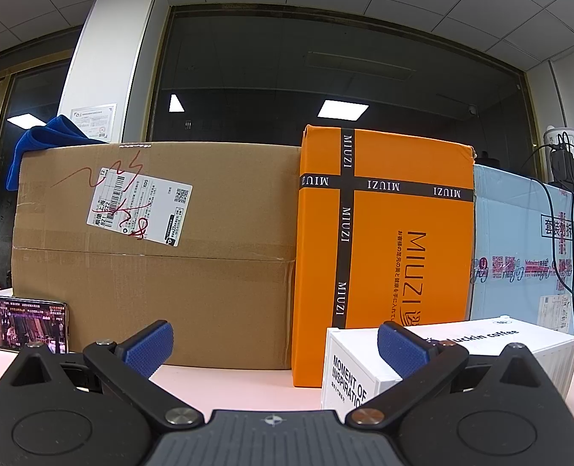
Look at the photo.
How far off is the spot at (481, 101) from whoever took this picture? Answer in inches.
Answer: 116.6 in
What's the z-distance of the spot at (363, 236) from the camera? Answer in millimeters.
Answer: 326 mm
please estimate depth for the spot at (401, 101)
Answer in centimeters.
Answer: 341.8 cm
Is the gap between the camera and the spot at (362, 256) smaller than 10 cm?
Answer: nope
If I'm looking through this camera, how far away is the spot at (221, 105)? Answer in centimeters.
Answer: 343.5 cm
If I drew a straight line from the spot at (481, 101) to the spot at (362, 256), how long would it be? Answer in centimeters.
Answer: 375.9 cm
